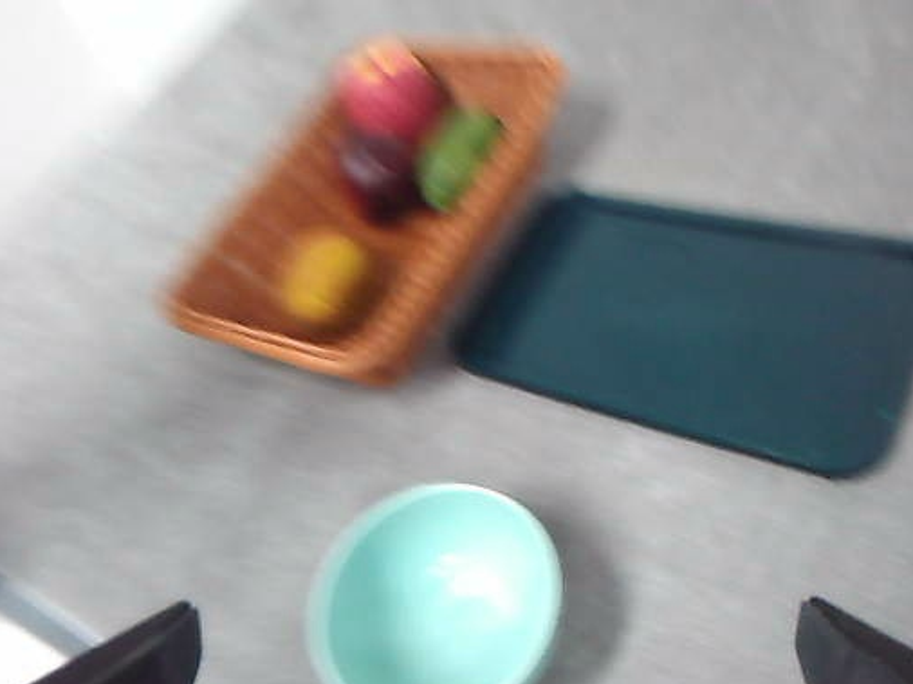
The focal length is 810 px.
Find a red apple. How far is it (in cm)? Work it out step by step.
Pixel: (388, 94)
Edge pixels: (354, 127), (419, 62)
Apparent size = sqrt((419 - 354)**2 + (127 - 62)**2) = 92 px
Real size ~ 6.7 cm
Distance = focal length * real size / apparent size = 810 * 6.7 / 92 = 59.0 cm
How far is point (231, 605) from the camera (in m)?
0.478
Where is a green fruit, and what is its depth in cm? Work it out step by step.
Pixel: (453, 154)
Edge pixels: (425, 200), (482, 110)
Apparent size = sqrt((482 - 425)**2 + (200 - 110)**2) = 107 px
Real size ~ 7.3 cm
Distance = focal length * real size / apparent size = 810 * 7.3 / 107 = 55.3 cm
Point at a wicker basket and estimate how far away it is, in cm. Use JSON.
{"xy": [221, 302], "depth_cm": 57.7}
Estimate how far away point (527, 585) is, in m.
0.408
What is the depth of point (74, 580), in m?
0.521
